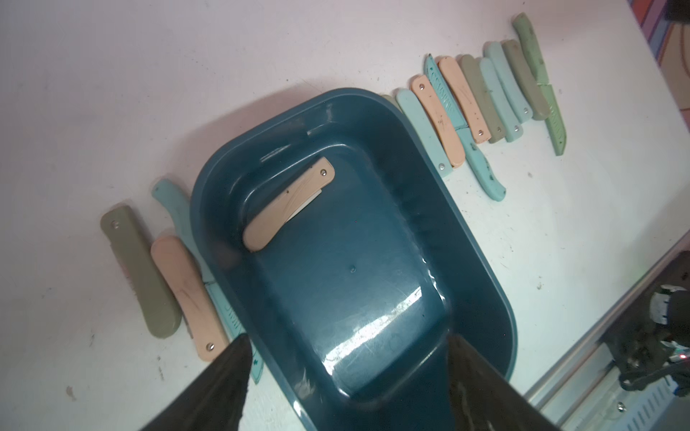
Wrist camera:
- Determine the lateral and vertical displacement of the end effector required to align it with the green knife at x=521, y=23 in the tool frame.
Options: 22 centimeters to the right; 15 centimeters up | 22 centimeters to the left; 15 centimeters down | 22 centimeters to the right; 15 centimeters down | 22 centimeters to the left; 15 centimeters up
- 22 centimeters to the right; 15 centimeters up
- How far must you still advance to be level with the green knife at x=521, y=23?
Options: 63 centimeters | 30 centimeters
- 30 centimeters
